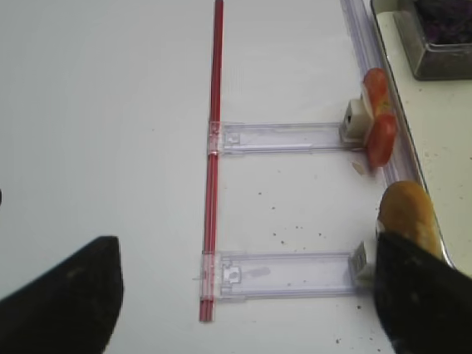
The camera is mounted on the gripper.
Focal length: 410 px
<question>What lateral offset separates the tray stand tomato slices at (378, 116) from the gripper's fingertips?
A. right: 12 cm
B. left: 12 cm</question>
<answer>A</answer>
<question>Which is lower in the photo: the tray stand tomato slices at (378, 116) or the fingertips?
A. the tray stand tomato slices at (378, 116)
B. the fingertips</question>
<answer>B</answer>
